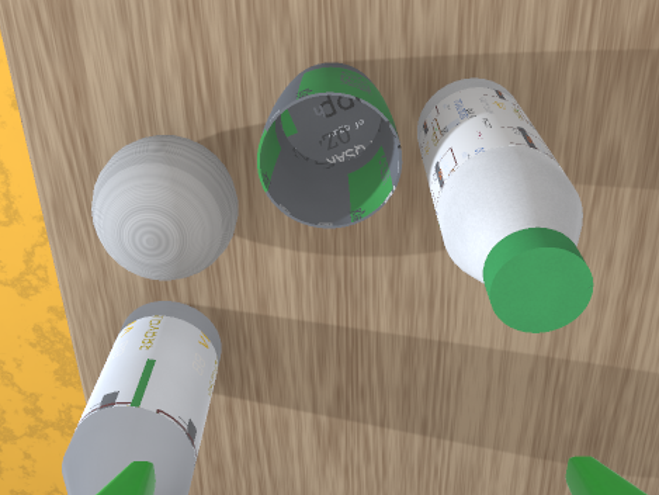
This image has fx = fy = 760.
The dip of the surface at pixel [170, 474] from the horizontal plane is 62°.
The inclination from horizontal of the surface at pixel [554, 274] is 0°.
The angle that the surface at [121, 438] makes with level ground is 62°.
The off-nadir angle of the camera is 28°.
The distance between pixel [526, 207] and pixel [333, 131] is 13 centimetres.
